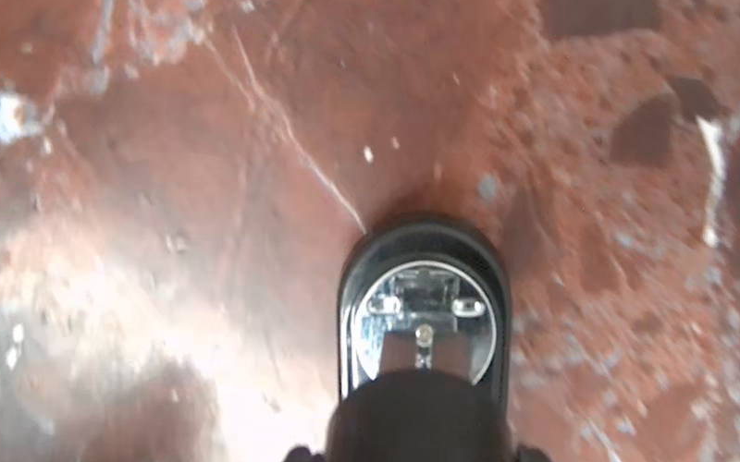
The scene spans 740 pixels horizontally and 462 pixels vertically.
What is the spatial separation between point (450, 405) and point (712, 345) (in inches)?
3.61

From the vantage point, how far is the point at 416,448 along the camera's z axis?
3.20 inches

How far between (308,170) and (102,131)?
0.149ft

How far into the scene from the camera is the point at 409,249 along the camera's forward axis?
0.424 ft

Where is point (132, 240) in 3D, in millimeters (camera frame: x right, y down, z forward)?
(-52, 1, 146)

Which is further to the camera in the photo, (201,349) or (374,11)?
(201,349)

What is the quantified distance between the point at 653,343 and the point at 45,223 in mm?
140

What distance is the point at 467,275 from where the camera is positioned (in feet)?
0.423

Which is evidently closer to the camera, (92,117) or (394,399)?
(394,399)

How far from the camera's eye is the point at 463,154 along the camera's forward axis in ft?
0.447

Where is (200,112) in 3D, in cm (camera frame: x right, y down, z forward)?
(-3.6, -2.5, 13.6)

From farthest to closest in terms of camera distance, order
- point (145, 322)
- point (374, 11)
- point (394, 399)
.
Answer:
point (145, 322) → point (374, 11) → point (394, 399)

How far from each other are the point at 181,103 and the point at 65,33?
0.091ft

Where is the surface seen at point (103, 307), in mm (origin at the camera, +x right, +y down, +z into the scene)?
(-60, 15, 151)

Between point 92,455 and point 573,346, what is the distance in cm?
11.5

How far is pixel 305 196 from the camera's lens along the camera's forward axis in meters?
0.141

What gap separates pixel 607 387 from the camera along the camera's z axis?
15.1 centimetres

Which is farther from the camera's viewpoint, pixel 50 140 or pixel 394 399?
pixel 50 140

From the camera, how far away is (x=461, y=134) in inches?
5.31

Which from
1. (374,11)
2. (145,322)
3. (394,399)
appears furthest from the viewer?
(145,322)

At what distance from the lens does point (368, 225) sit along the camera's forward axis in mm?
142

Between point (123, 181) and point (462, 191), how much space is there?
75 millimetres

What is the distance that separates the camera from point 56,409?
159 millimetres
